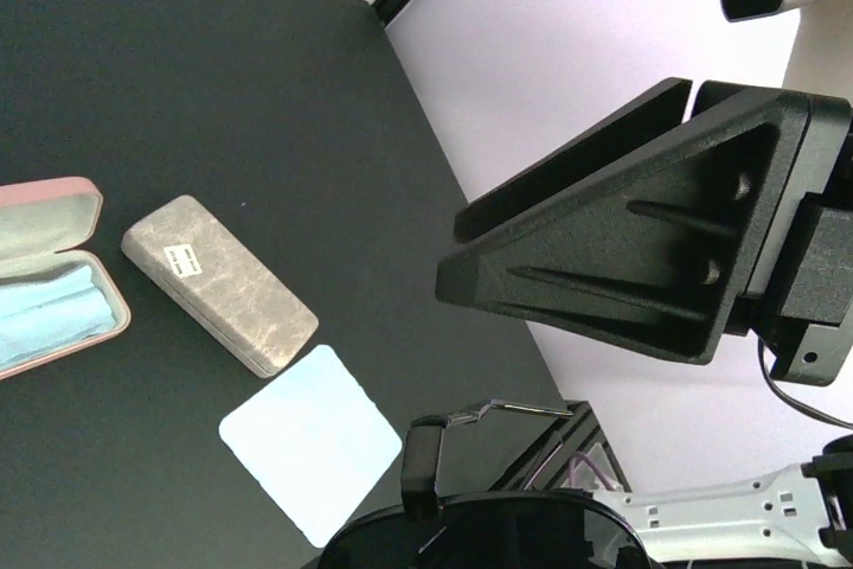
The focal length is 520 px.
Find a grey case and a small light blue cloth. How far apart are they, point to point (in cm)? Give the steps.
Grey case: pixel (178, 243), depth ≈ 40.9 cm
Small light blue cloth: pixel (42, 314), depth ≈ 34.7 cm
Difference across the image ≈ 7.8 cm
Depth difference = 40.9 - 34.7 = 6.2 cm
Straight-line distance = √(difference across the image² + depth difference²) = √(7.8² + 6.2²) = 10.0 cm
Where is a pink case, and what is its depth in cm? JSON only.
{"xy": [38, 216], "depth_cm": 32.1}
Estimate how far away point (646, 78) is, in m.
0.673
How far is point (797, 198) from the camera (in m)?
0.113
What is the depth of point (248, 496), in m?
0.409
